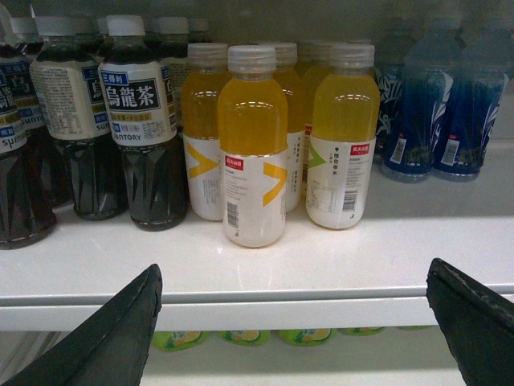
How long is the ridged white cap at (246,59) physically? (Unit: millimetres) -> Around 39mm.
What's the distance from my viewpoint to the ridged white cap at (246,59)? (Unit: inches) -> Around 10.1in.
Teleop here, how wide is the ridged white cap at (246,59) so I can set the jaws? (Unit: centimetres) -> Around 2.1cm.
